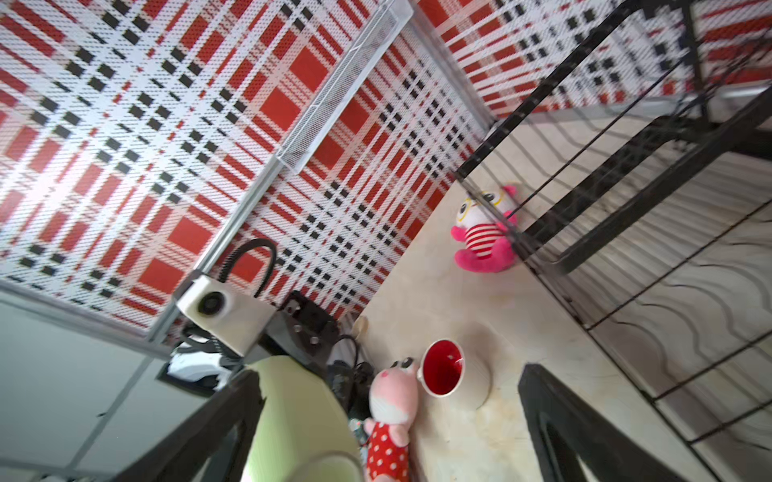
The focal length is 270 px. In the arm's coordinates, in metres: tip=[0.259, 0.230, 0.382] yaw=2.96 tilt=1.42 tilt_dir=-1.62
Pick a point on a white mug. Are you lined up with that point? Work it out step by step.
White mug: at (467, 385)
Spot straight below the gripper: below the picture
Error right in the picture ≈ -0.121 m
Error up in the picture ≈ 0.146 m
Picture right, in the arm's axes = (cos(yaw), sin(yaw)) = (cos(2.96), sin(2.96)) = (-0.984, 0.181)
Picture up, in the arm's axes = (-sin(yaw), cos(yaw)) = (-0.181, -0.984)
Move = error right × picture right + error up × picture up = -0.121 × (-0.984, 0.181) + 0.146 × (-0.181, -0.984) = (0.093, -0.166) m
New position = tip + move = (0.259, 0.230) + (0.093, -0.166) = (0.352, 0.064) m
Distance to move = √(0.093² + (-0.166)²) = 0.190 m
Lined up (within 0.02 m)? 0.190 ≥ 0.02, so no
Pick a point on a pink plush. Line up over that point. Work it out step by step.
Pink plush: at (395, 384)
Spot straight below the gripper: below the picture
Error right in the picture ≈ -0.256 m
Error up in the picture ≈ 0.188 m
Picture right, in the arm's axes = (cos(yaw), sin(yaw)) = (cos(2.96), sin(2.96)) = (-0.984, 0.181)
Picture up, in the arm's axes = (-sin(yaw), cos(yaw)) = (-0.181, -0.984)
Move = error right × picture right + error up × picture up = -0.256 × (-0.984, 0.181) + 0.188 × (-0.181, -0.984) = (0.218, -0.231) m
New position = tip + move = (0.259, 0.230) + (0.218, -0.231) = (0.477, -0.001) m
Distance to move = √(0.218² + (-0.231)²) = 0.318 m
Lined up already (within 0.02 m)? 0.318 ≥ 0.02, so no
